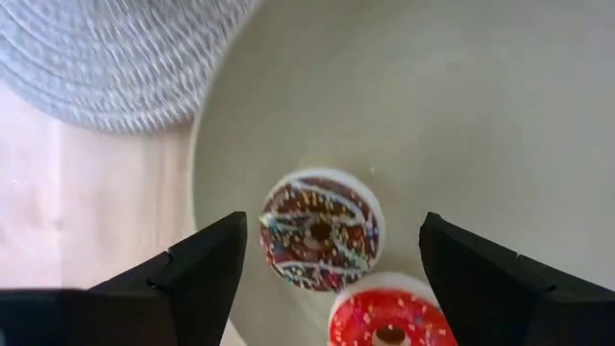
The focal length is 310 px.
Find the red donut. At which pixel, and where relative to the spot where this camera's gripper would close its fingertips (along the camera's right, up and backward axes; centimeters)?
[390, 322], offset (2.1, -3.8, -1.1)

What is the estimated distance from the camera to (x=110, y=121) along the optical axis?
14.5 centimetres

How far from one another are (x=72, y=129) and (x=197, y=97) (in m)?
0.073

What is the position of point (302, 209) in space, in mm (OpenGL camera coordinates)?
(-3, -13, -118)

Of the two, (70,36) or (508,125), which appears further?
(70,36)

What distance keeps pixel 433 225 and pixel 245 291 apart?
0.087 m

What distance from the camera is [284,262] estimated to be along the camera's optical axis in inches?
4.90

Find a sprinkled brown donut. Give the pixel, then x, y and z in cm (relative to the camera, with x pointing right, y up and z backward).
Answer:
(319,231), at (0.4, -2.1, -11.8)

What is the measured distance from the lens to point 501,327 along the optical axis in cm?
6.8

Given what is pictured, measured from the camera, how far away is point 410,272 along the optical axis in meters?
0.132

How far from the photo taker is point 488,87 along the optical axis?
0.114 metres

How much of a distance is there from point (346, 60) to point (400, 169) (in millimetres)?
48

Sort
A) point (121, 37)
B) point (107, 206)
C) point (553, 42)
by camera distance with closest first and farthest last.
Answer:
point (553, 42) < point (121, 37) < point (107, 206)

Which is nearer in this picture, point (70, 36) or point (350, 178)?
point (350, 178)

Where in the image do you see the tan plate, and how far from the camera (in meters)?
[480, 114], 0.117 meters

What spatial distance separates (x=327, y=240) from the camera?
0.119 metres

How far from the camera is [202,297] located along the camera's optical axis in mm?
71

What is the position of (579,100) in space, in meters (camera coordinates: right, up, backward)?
(0.095, 0.027, -0.108)

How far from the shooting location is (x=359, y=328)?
0.403ft

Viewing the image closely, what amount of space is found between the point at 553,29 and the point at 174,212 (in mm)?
174
